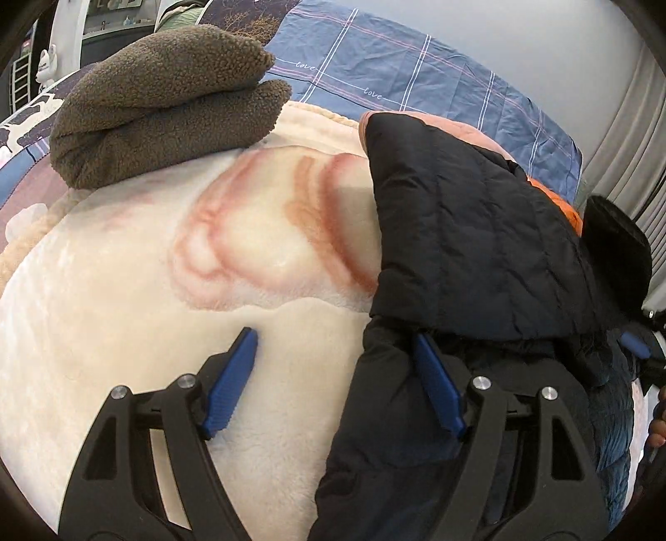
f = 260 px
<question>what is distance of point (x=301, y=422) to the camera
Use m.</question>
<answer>0.101 m</answer>
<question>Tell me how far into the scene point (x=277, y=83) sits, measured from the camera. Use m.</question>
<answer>0.229 m</answer>
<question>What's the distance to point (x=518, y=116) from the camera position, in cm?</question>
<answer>71.3 cm</answer>
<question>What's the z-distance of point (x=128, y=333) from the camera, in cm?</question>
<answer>9.6 cm</answer>
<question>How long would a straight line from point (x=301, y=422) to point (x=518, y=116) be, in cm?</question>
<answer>121.2 cm</answer>
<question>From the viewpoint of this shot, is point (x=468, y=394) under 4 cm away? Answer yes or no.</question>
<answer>no</answer>
